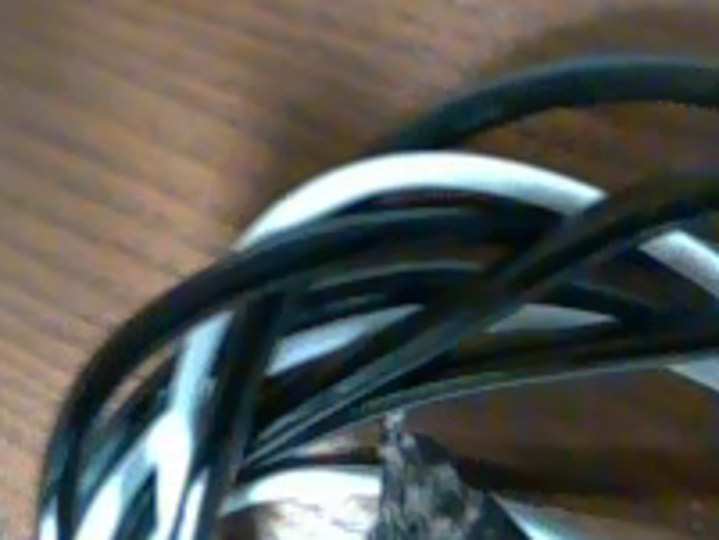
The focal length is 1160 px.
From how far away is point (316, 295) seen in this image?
0.371 ft

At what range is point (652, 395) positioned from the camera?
11.7 cm

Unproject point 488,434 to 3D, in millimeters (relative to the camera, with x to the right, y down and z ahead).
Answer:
(12, 16, 122)

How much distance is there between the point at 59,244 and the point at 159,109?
0.84 inches

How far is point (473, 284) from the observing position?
10.7cm

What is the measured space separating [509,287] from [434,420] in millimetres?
24

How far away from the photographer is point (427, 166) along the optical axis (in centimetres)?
11.4

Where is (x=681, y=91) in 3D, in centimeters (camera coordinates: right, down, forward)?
(3.0, -1.7, 11.7)

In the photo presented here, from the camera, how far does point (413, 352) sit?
110mm

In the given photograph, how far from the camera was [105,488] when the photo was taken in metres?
0.12

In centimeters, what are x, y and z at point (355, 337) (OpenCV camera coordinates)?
(-0.1, 0.6, 11.3)

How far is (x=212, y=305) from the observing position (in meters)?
0.11

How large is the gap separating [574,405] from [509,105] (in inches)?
1.19

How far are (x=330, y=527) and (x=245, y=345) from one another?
1.16 inches

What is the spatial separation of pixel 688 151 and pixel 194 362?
2.04 inches

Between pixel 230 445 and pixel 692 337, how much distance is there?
4.2cm

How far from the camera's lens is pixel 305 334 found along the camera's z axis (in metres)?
0.11

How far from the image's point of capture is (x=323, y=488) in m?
0.13
